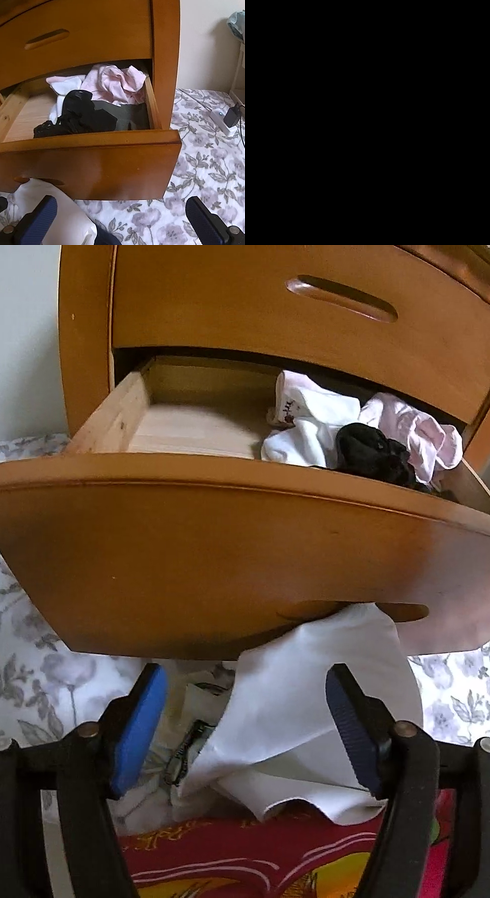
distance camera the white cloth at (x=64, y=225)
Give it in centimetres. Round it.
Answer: The range from the camera to the white cloth at (x=64, y=225) is 18cm.
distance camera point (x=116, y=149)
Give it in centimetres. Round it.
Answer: The range from the camera to point (x=116, y=149) is 14cm.
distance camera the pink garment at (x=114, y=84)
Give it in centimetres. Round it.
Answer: The range from the camera to the pink garment at (x=114, y=84) is 29cm.
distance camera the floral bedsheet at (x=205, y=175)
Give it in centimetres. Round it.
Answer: The range from the camera to the floral bedsheet at (x=205, y=175) is 37cm.
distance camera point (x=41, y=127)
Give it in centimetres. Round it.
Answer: The range from the camera to point (x=41, y=127) is 26cm.
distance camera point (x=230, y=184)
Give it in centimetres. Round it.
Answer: The range from the camera to point (x=230, y=184) is 34cm.
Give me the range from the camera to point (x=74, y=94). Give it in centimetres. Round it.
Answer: The z-distance from the camera to point (x=74, y=94) is 28cm.
